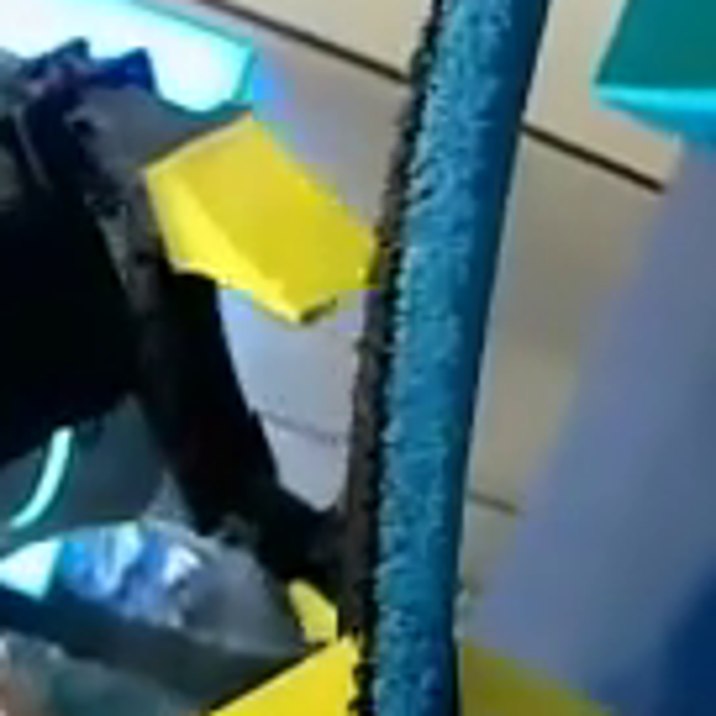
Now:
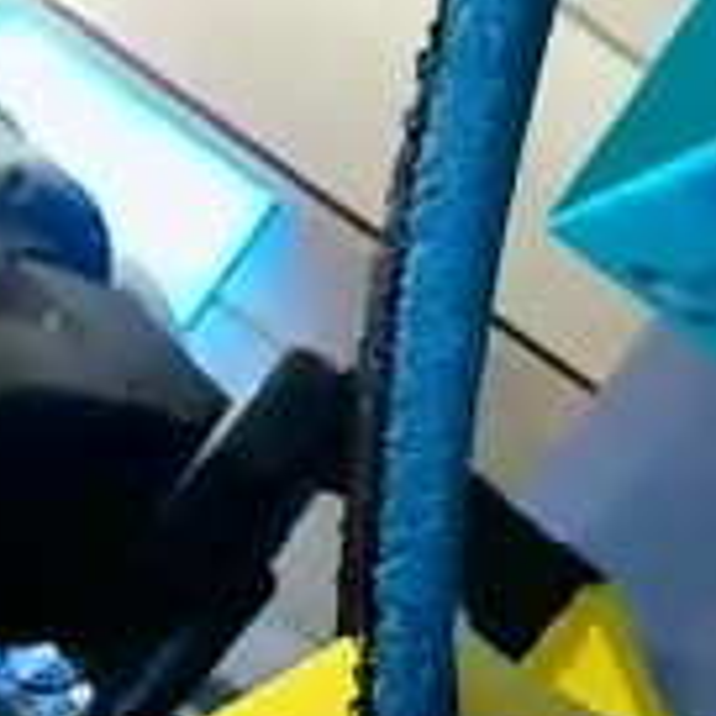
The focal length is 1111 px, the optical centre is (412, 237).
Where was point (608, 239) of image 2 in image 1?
[666, 117]
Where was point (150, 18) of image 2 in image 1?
out of view
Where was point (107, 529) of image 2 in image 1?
out of view
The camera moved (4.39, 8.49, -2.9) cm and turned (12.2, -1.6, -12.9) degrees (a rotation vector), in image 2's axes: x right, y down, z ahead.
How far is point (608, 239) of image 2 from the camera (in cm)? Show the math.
Same point in image 1: (666, 117)
Lens distortion: small
Without the rotation = (666, 117) rotated by (-12.2, 1.6, 12.9) degrees = (694, 417)
Disparity in y = 417 − 239 = 178 px
Pixels from centre = 417 − 237 = 180 px
Depth = (focal length × move down − pixels from centre × move ahead) ÷ disparity = (1111 × 8.49 − 180 × (-2.9)) ÷ 178 = (9432.39 − (-522)) ÷ 178 = 9954.39 ÷ 178 = 55.9 cm
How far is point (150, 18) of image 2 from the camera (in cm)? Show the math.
Same point in image 1: out of view, so can't triangulate
Depth ≈ 199.6 cm
